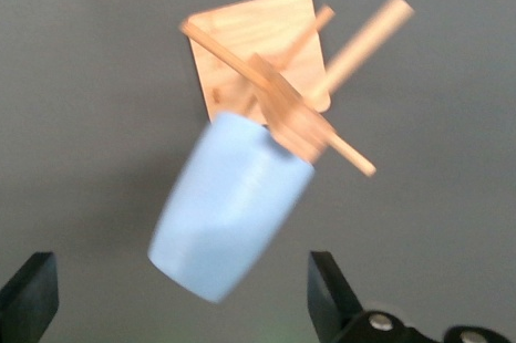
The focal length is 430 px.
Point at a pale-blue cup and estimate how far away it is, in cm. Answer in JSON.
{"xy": [239, 185], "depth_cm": 25.2}
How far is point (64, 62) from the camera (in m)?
0.575
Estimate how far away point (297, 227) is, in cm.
61.6
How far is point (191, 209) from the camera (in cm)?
26.3
